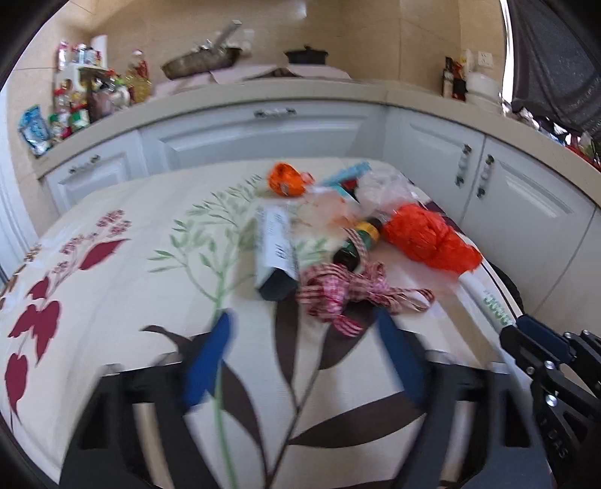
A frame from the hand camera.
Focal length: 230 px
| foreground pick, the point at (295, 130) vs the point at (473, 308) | point at (473, 308) |
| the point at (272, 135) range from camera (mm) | 615 |
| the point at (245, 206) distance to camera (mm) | 274 |
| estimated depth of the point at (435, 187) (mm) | 611 |
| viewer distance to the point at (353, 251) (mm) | 173 |
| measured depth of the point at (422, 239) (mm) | 164 |
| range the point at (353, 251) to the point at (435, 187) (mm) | 606 |
